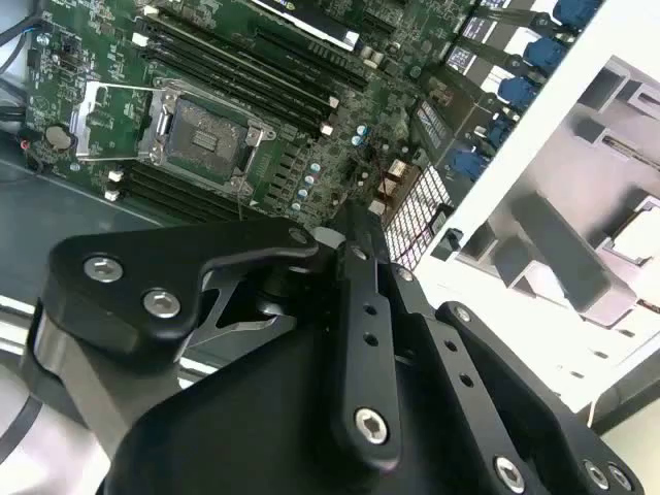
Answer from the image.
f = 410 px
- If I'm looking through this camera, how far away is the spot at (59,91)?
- approx. 12.8 inches
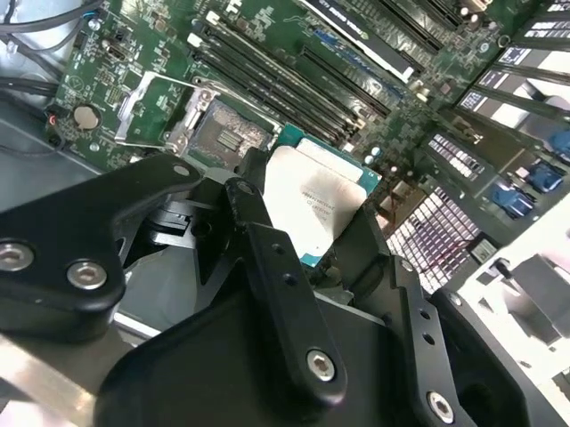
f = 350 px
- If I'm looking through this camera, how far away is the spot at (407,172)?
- approx. 13.0 inches
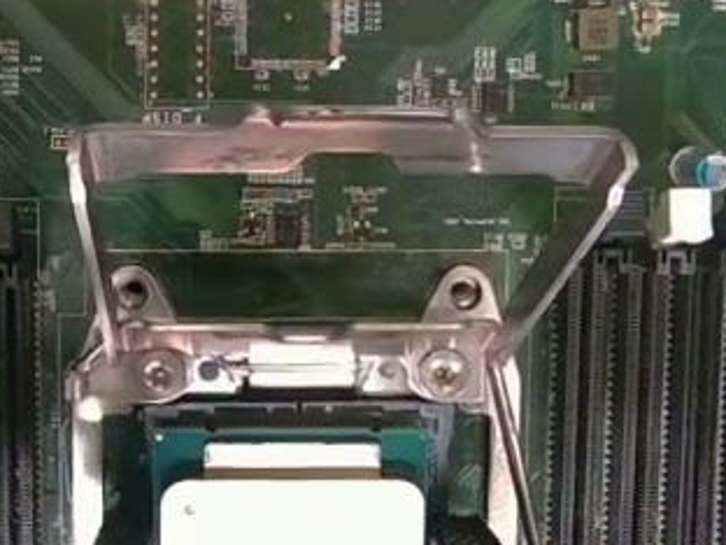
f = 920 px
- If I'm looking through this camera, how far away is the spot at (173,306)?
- approx. 6.1 inches
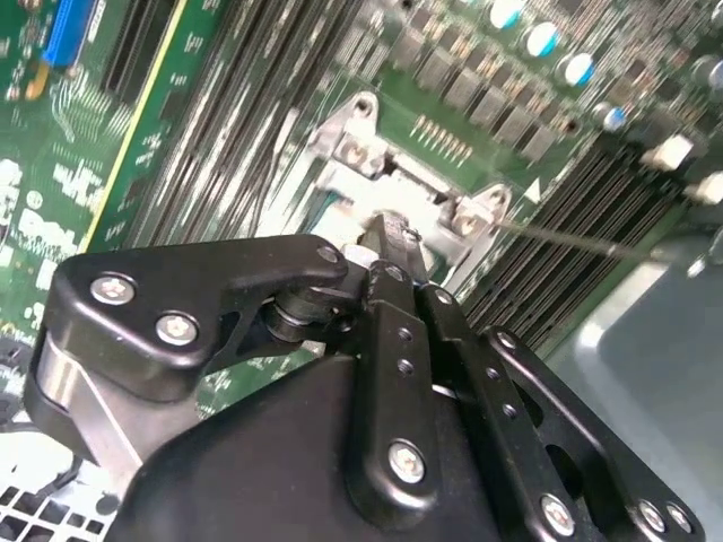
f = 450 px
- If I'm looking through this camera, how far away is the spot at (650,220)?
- approx. 6.4 inches
